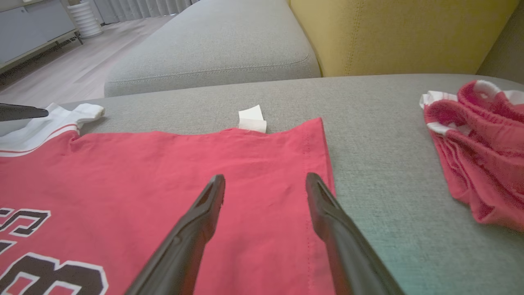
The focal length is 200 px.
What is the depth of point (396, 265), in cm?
11.3
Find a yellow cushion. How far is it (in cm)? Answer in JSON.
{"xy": [401, 32], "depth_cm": 34.3}
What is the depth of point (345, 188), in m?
0.148
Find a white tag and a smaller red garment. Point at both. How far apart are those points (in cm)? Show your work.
White tag: at (252, 119), depth ≈ 21.6 cm
Smaller red garment: at (479, 144), depth ≈ 13.1 cm
Offset in the image plane ≈ 16.3 cm
Depth offset = 21.6 − 13.1 = 8.5 cm
Straight-line distance = √(offset in the image plane² + depth offset²) = √(16.3² + 8.5²) = 18.4 cm
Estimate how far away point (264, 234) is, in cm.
12.9
